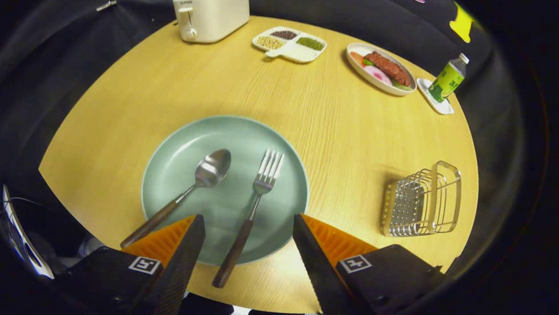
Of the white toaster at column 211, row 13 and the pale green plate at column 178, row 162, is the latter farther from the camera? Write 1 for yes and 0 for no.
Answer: 0
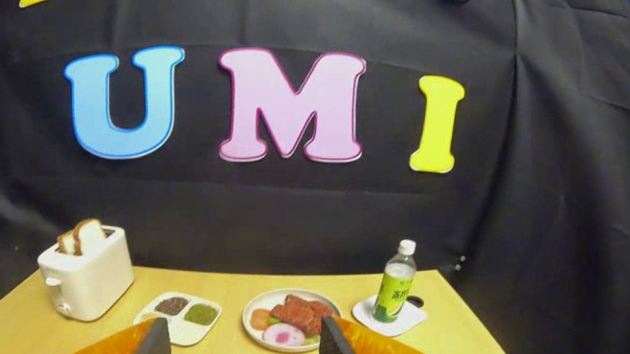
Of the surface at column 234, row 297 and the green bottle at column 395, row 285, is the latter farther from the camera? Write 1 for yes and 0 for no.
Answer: 0
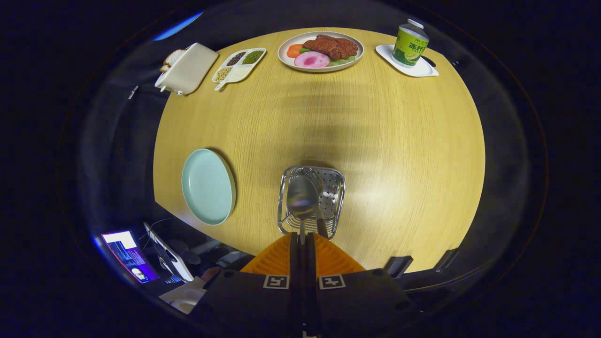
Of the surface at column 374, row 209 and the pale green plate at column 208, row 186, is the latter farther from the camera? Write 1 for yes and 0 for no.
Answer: 1
